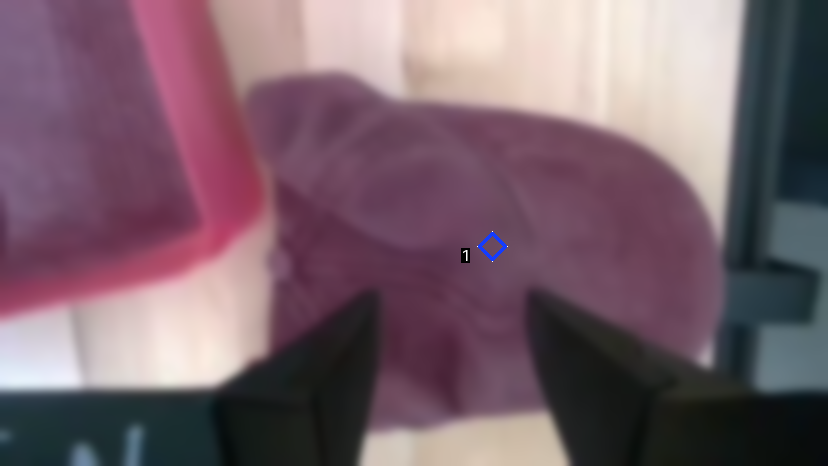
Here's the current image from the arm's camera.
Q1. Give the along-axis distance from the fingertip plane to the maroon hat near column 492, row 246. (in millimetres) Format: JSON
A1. {"answer_mm": 58}

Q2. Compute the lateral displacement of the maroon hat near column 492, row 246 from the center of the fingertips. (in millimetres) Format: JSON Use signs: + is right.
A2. {"right_mm": 19}

